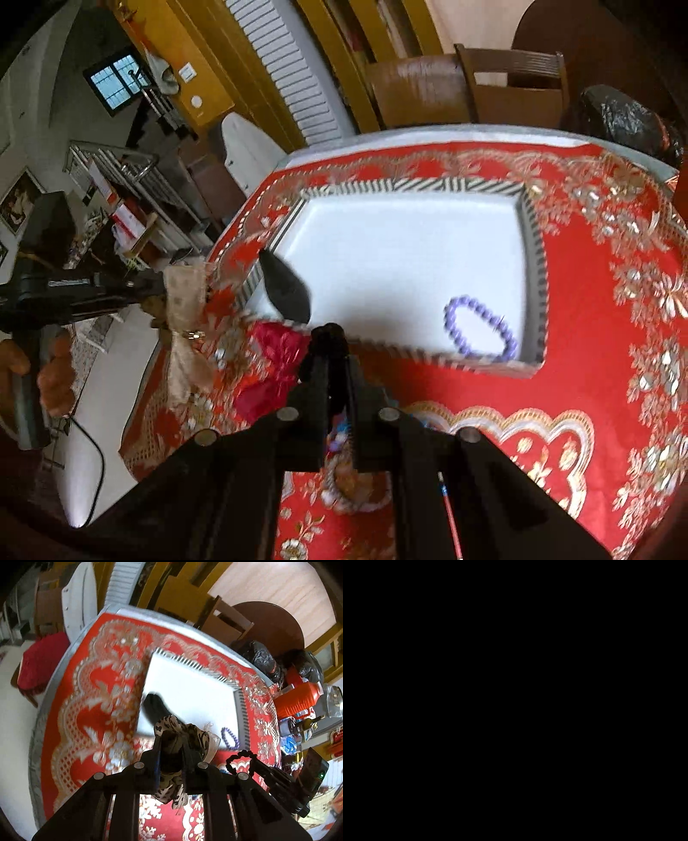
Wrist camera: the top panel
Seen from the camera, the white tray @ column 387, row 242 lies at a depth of 31cm.
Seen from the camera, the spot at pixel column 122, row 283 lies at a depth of 16cm.
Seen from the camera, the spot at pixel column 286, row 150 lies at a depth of 108cm.
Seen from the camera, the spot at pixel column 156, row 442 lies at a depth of 27cm.
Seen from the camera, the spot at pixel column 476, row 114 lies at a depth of 60cm.
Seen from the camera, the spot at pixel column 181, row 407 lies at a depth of 29cm.
